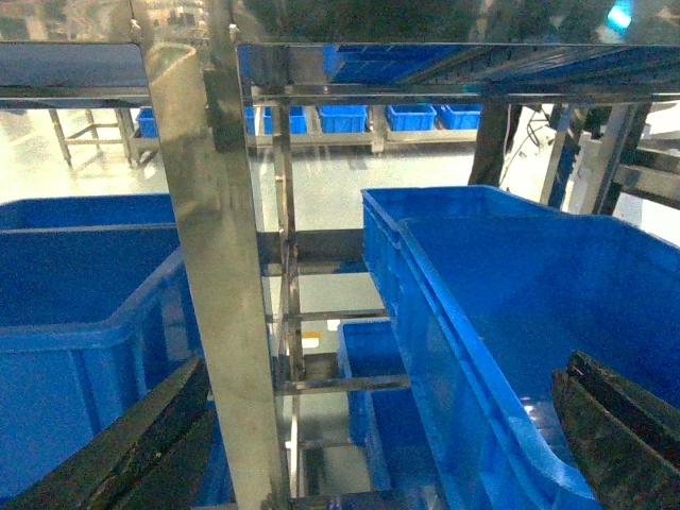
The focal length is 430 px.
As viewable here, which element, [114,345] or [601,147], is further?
[601,147]

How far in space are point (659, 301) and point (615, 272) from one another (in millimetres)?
82

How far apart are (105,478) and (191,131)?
0.152 m

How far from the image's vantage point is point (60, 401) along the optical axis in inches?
13.94

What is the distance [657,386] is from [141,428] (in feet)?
1.985

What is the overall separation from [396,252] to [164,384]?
1.683ft

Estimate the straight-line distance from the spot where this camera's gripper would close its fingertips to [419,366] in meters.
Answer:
0.399

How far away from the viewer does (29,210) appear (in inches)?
37.47

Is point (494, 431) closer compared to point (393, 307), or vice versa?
point (494, 431)

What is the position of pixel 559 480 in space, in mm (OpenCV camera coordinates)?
(102, 105, 208)

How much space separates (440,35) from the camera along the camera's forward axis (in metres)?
0.176

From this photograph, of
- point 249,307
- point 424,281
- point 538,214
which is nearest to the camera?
point 249,307

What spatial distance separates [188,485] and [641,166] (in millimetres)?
1088

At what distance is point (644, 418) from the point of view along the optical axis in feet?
0.254

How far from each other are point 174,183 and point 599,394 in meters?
0.183

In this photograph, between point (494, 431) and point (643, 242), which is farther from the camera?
point (643, 242)

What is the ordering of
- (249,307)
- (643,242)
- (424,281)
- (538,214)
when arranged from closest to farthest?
(249,307) → (424,281) → (643,242) → (538,214)

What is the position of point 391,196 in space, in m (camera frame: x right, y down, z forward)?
(0.097, -0.166, 1.012)

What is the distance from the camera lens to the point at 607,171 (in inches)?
37.85

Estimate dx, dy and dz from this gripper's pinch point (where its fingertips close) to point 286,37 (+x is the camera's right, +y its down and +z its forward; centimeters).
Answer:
(-3.4, -11.5, 7.2)

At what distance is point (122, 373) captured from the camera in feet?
1.191

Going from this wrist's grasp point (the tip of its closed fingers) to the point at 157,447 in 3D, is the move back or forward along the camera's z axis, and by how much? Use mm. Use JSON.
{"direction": "back", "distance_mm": 20}

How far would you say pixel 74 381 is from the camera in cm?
34.6

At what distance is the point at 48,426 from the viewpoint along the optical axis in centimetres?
36.3

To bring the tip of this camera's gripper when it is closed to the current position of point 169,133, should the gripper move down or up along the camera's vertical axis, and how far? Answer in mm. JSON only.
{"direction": "up", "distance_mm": 80}

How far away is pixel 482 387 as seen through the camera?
11.30 inches

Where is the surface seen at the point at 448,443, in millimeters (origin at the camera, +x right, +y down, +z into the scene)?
(87, 157, 380)
